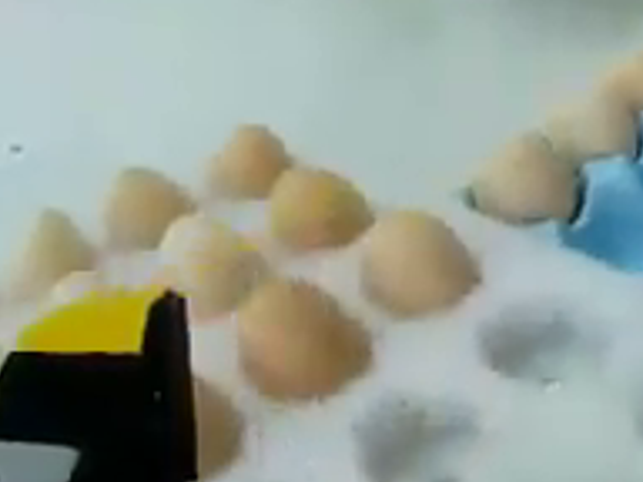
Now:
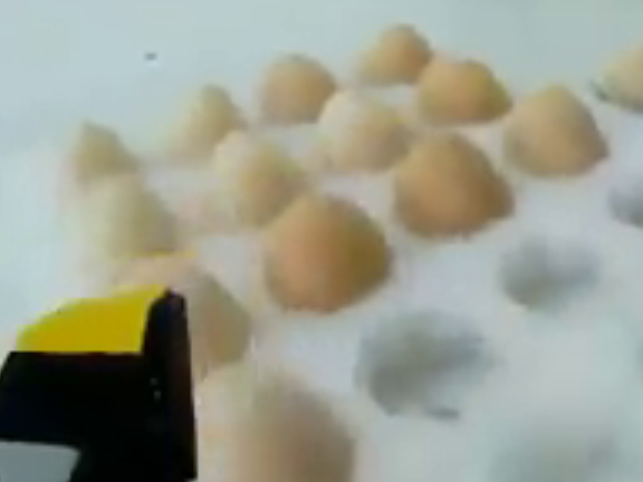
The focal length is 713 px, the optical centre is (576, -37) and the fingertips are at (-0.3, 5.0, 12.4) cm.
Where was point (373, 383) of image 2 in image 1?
out of view
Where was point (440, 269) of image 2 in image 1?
[292, 438]
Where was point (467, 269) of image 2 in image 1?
[322, 435]
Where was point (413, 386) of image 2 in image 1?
out of view
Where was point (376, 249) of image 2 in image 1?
[225, 413]
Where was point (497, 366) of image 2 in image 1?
out of view
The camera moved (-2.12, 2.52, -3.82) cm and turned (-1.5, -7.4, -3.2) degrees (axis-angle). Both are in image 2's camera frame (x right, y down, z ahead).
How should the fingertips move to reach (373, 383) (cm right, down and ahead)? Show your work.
Same point in image 1: out of view, so can't triangulate
Depth ≈ 15.5 cm
Right of the camera ≈ -5.2 cm
Down from the camera ≈ 10.8 cm
Offset = (right, down, depth) - fingertips = (-5.2, 10.8, 15.5) - (-0.3, 5.0, 12.4) = (-4.9, 5.8, 3.1) cm
Between the fingers? no
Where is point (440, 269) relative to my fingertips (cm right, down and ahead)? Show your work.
Same point in image 1: (292, 438)
Lens distortion: too large to triangulate
Depth ≈ 20.2 cm
Right of the camera ≈ -4.2 cm
Down from the camera ≈ 9.4 cm
Offset = (right, down, depth) - fingertips = (-4.2, 9.4, 20.2) - (-0.3, 5.0, 12.4) = (-3.9, 4.4, 7.8) cm
Between the fingers? no
